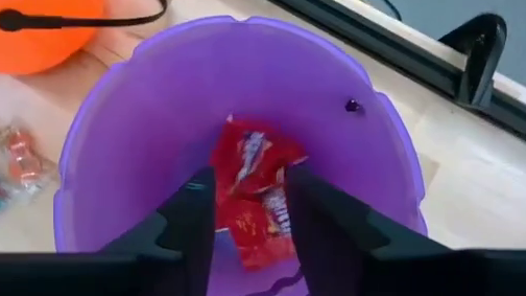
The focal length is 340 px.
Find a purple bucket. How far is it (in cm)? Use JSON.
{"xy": [222, 66], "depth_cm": 20.7}
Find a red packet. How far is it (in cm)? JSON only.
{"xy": [255, 153], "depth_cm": 26.0}
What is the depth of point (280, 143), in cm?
26.3
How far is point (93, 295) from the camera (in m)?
0.03
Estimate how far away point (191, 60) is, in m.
0.19
